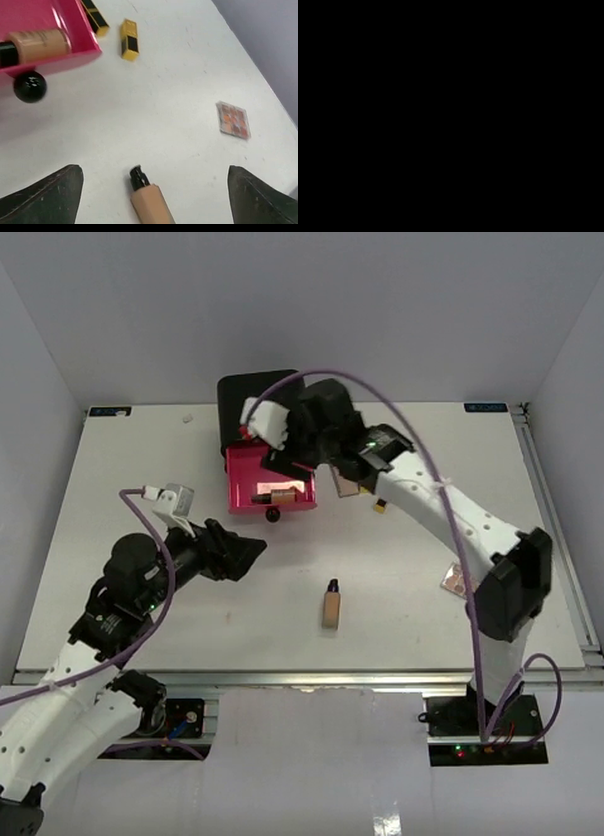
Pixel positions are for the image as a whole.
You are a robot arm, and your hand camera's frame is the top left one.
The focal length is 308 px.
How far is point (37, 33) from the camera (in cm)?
28.8
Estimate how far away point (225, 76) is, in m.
0.67
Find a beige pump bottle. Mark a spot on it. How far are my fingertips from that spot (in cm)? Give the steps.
Where the fingertips would meet: pixel (153, 172), depth ≈ 14.9 cm
Beige pump bottle: pixel (152, 206), depth ≈ 39.8 cm
Ahead = object depth - fingertip depth = 39.8 - 14.9 = 24.9 cm
Right of the fingertips ≈ -1.0 cm
Down from the fingertips ≈ 7.2 cm
Straight-line distance = √(ahead² + right² + down²) = √(24.9² + (-1.0)² + 7.2²) = 25.9 cm
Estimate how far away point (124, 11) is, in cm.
58.4
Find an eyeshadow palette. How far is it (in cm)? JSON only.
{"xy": [233, 120], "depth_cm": 61.3}
